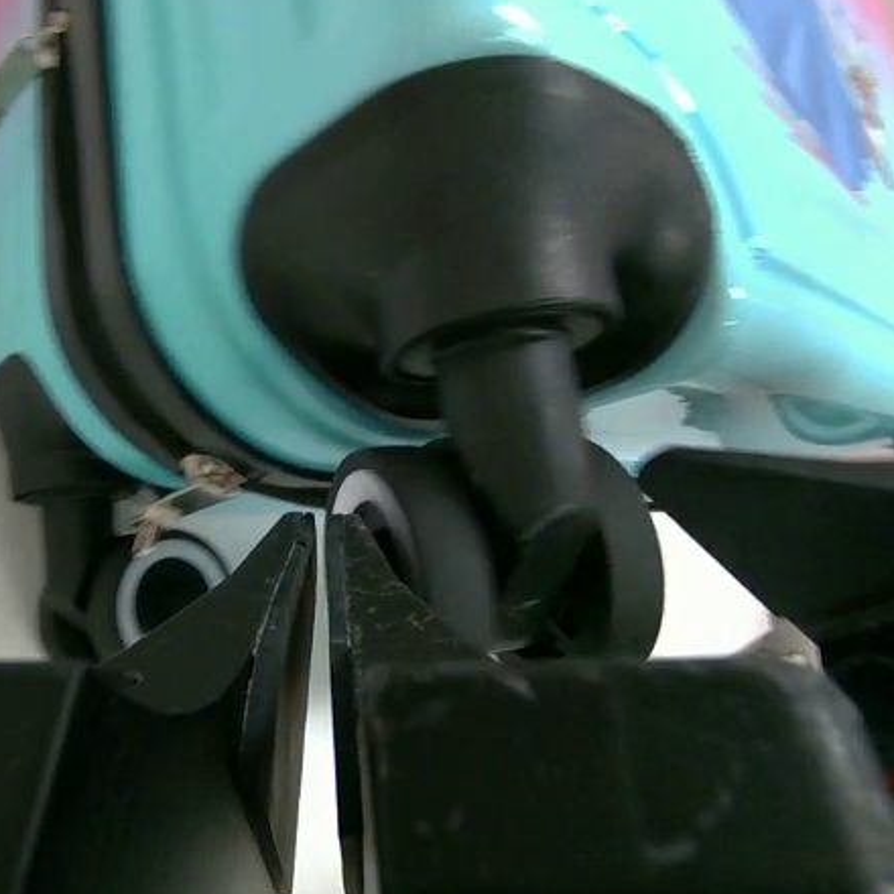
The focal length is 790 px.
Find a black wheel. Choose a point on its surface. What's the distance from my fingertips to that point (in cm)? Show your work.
Where the fingertips would meet: at (315, 515), depth ≈ 14.9 cm
Black wheel: at (139, 592), depth ≈ 27.5 cm
Ahead = object depth − fingertip depth = 27.5 − 14.9 = 12.6 cm
Right of the fingertips ≈ -6.7 cm
Down from the fingertips ≈ 4.1 cm
Straight-line distance = √(ahead² + right² + down²) = √(12.6² + (-6.7)² + 4.1²) = 14.8 cm
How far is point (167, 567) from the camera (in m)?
0.284
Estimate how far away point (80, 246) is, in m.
0.190
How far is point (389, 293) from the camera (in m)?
0.144
